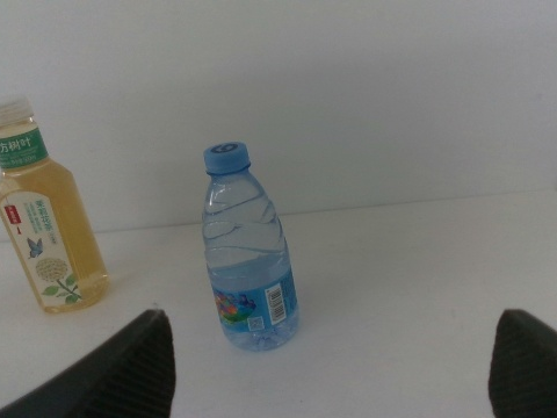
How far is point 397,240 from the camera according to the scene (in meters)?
0.549

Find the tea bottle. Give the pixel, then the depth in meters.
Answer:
(44, 209), 0.481 meters

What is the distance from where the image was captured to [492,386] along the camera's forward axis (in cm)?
11.6

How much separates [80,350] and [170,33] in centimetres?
34.3

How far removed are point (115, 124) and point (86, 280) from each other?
0.213 meters

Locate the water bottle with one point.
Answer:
(247,246)

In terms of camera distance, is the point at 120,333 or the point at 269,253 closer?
the point at 120,333

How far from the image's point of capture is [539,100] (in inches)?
22.15

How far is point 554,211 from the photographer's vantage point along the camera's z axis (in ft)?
1.833

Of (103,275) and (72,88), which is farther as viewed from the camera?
(72,88)

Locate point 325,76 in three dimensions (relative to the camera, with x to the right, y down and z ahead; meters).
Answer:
(0.052, -0.148, 0.584)

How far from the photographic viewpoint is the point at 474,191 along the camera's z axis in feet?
2.036

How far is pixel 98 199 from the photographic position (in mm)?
700

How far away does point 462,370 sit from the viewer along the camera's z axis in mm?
367

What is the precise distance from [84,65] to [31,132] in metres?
0.173

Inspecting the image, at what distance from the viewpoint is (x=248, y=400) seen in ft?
1.225

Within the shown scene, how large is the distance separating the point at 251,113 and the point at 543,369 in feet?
1.802

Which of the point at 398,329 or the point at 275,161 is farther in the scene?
the point at 275,161

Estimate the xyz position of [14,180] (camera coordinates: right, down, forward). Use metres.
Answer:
(-0.229, -0.025, 0.472)
